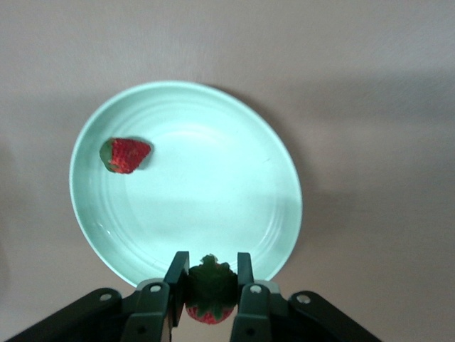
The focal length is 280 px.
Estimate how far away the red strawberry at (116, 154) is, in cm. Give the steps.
True size ≈ 3.5 cm
Edges: (99, 153), (144, 158)
Size in the image = √((144 - 99)² + (158 - 153)²) = 45 px
Depth = focal length × true size / size in the image = 280 × 3.5 / 45 = 21.8 cm
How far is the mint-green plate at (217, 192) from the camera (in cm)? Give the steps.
True size ≈ 19.3 cm
Edges: (69, 186), (297, 177)
Size in the image = √((297 - 69)² + (186 - 177)²) = 228 px
Depth = focal length × true size / size in the image = 280 × 19.3 / 228 = 23.7 cm
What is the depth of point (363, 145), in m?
0.213
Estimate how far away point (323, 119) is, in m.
0.211
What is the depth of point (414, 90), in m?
0.196
